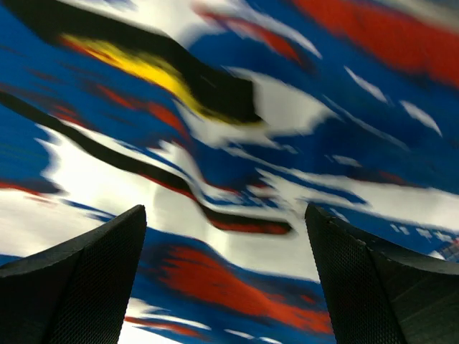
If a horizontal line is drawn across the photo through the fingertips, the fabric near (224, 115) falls above it.
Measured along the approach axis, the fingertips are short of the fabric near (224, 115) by 3.3 centimetres.
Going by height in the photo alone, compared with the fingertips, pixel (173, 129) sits higher.
